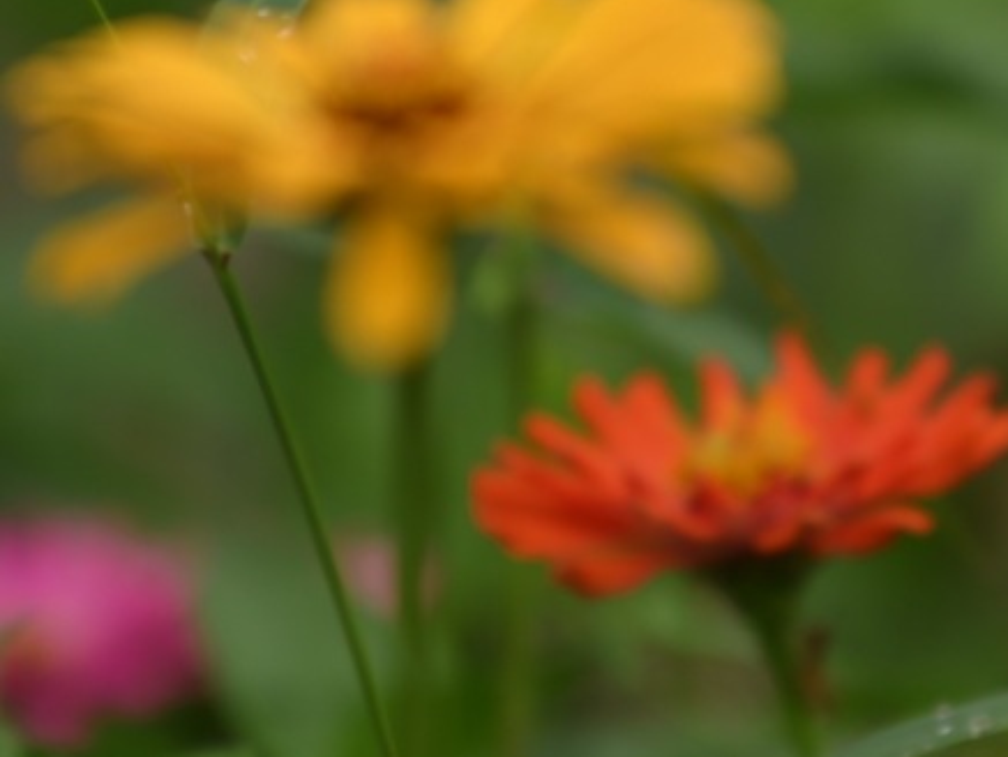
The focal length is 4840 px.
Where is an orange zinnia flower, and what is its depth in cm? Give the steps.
Position in the image: (425, 130)
Edge pixels: (31, 158), (778, 88)
Apparent span = √((778 - 31)² + (158 - 88)²) = 750 px
Actual span ≈ 6.8 cm
Distance from the camera = focal length · actual span / apparent span = 4840 · 6.8 / 750 = 43.9 cm
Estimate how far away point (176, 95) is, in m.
0.419
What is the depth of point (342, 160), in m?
0.423
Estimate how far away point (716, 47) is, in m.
0.451
